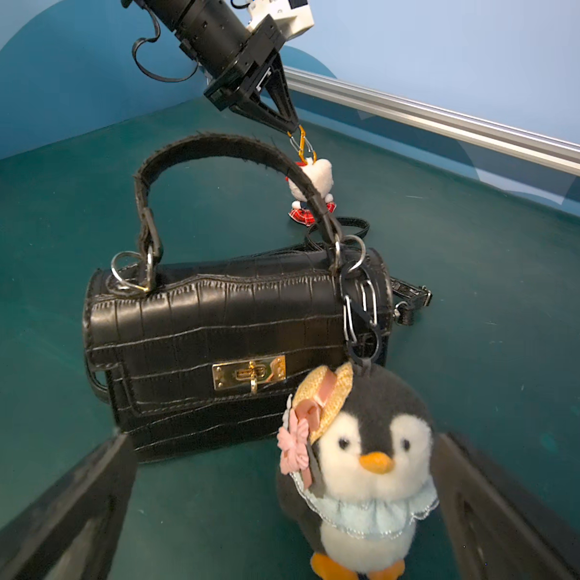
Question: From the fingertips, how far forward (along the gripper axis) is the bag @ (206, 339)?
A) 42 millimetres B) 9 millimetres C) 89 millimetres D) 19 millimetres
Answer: C)

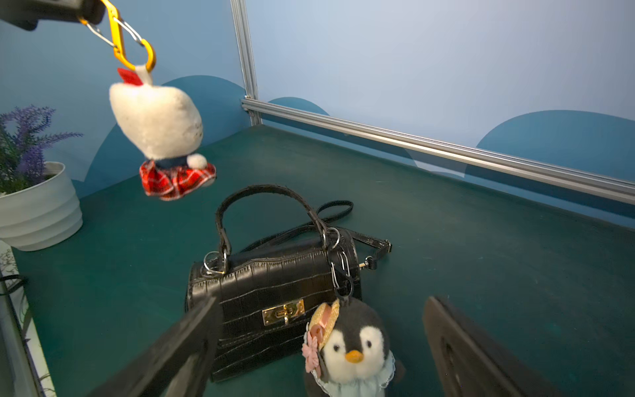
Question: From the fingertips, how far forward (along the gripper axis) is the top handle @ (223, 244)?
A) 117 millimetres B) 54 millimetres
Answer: A)

